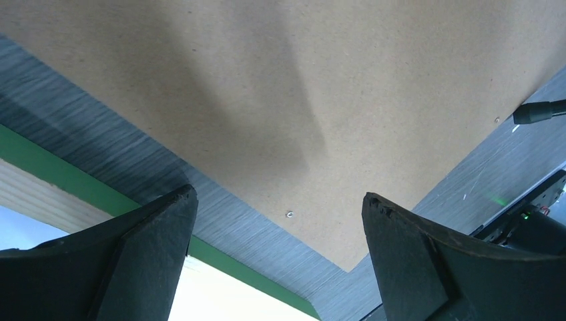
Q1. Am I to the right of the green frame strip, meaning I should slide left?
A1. yes

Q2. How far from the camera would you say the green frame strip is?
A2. 10.1 cm

